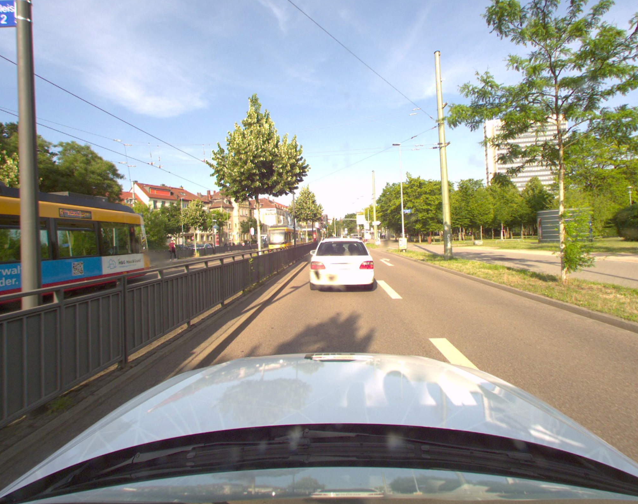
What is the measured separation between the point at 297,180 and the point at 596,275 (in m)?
9.88

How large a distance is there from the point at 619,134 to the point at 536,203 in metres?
44.5

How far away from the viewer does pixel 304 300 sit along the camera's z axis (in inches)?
296

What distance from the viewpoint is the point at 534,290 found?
23.8 feet

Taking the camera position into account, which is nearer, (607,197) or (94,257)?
(94,257)

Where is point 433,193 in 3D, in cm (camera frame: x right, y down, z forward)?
(1568, -796, 4182)

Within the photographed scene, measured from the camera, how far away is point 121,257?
12.3 meters

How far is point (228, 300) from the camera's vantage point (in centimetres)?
662

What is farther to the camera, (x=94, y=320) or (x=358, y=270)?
(x=358, y=270)

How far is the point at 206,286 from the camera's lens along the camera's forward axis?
5462mm

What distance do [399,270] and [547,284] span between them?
6.08m

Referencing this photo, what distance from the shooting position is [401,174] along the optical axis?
2446 cm

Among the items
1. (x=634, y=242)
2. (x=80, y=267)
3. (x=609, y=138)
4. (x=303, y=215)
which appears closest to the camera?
(x=609, y=138)

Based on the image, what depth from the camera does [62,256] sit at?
9.81 m

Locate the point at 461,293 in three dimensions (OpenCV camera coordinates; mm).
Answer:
(3669, 1034, 7948)

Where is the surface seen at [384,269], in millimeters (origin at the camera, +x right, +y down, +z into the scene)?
(2915, 760, 13659)

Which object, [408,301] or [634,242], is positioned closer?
[408,301]

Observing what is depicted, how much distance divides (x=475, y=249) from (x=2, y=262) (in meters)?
24.2

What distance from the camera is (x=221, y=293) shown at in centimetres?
612

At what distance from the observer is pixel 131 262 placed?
12952 millimetres

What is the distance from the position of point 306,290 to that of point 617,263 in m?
11.0

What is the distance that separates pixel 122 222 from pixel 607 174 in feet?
136

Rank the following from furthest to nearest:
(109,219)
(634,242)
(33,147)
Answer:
1. (634,242)
2. (109,219)
3. (33,147)
